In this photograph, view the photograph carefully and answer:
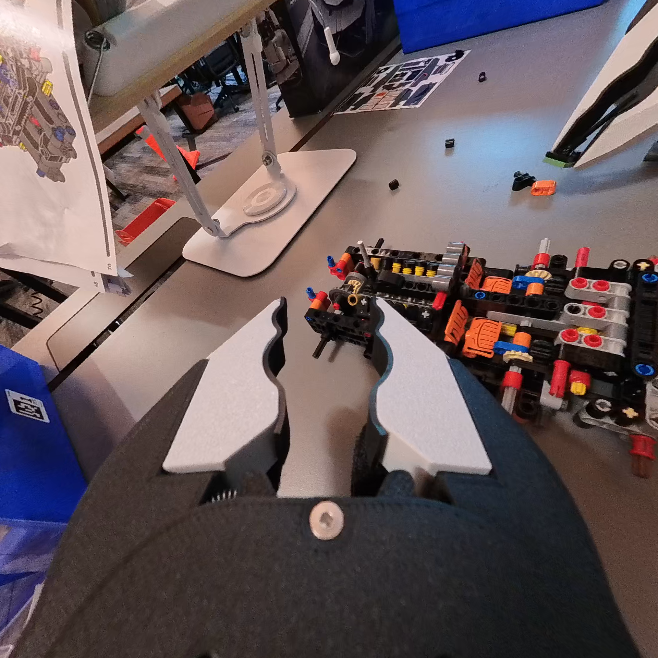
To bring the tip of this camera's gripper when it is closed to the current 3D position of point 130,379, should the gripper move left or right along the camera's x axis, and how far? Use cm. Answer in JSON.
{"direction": "left", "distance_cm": 19.4}

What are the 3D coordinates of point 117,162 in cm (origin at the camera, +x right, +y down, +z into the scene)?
(-308.7, -243.1, 403.3)

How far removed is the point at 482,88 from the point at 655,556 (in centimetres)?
44.6

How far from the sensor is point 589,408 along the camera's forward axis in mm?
118

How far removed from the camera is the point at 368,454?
80mm

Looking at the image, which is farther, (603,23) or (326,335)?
(603,23)

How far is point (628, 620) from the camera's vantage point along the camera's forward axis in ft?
0.33

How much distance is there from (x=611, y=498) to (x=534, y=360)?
0.06 meters

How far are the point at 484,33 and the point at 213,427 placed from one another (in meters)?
0.64

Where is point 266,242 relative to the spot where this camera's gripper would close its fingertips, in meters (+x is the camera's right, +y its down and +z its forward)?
(-0.071, -0.082, 0.159)

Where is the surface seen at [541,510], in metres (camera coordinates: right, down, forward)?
(0.042, 0.036, 0.054)

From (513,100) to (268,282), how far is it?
12.97 inches

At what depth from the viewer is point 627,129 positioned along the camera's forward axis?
0.535ft

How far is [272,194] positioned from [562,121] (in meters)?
0.30

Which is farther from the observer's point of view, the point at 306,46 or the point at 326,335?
the point at 306,46

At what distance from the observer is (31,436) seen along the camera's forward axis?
0.710 ft

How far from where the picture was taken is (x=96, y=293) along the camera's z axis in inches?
15.53

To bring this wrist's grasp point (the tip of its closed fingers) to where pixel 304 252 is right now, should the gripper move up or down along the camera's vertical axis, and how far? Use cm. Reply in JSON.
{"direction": "up", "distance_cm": 6.4}

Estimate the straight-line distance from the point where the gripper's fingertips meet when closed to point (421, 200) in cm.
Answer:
17.9

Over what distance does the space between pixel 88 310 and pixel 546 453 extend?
502 mm

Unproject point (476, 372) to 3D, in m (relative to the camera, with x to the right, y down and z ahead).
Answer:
(0.081, 0.024, 0.151)

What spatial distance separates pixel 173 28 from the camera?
0.619 ft

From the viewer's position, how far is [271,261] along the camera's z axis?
28.9 centimetres

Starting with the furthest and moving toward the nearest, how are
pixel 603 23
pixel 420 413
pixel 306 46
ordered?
pixel 306 46 > pixel 603 23 > pixel 420 413

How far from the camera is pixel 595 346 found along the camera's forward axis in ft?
0.39

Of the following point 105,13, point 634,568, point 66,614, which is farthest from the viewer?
point 105,13

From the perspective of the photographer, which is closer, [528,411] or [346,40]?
[528,411]
